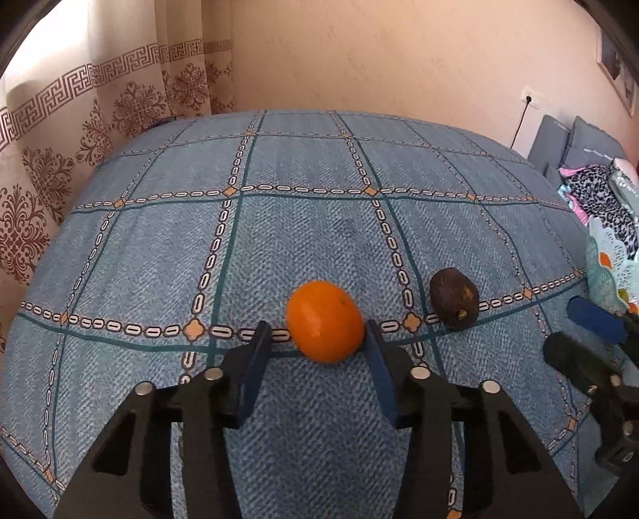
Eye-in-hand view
The camera depth at the dark brown fruit at x=454, y=298 is 5 inches.
In this photo, of the blue checked bedspread at x=304, y=236 and the orange at x=324, y=320, the one closer to the camera is the orange.
Of the surface at x=404, y=152 and the surface at x=440, y=105, the one with the larger depth is the surface at x=440, y=105.
The distance separating the orange at x=324, y=320 and the blue checked bedspread at x=304, y=236 is roughly 3 inches.
Seen from the camera, the surface at x=227, y=442 lies at a depth of 3 inches.
Of the surface at x=372, y=58 and the surface at x=374, y=282, the lower depth value goes to the surface at x=374, y=282.
The z-distance from the camera to the surface at x=306, y=290 is 5 inches.
By my estimate, the surface at x=466, y=355 is 5 inches from the camera.
